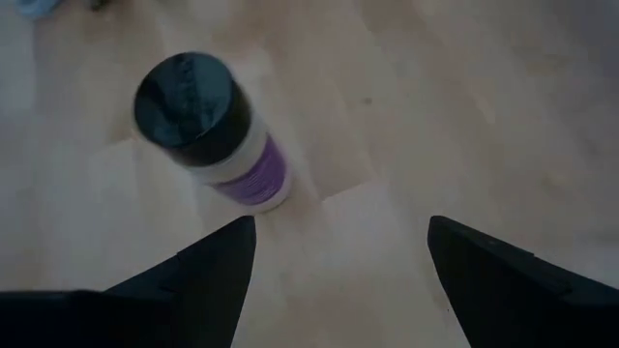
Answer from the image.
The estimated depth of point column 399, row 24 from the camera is 10.2 in.
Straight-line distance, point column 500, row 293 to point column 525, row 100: 8.1 in.
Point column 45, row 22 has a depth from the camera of 12.6 in.
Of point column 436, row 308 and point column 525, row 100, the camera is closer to point column 436, row 308.
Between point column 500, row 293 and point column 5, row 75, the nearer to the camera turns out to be point column 500, row 293.
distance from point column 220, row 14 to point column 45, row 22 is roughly 7.5 in
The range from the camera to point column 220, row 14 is 11.5 in.
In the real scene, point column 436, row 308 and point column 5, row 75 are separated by 16.9 in, point to point.
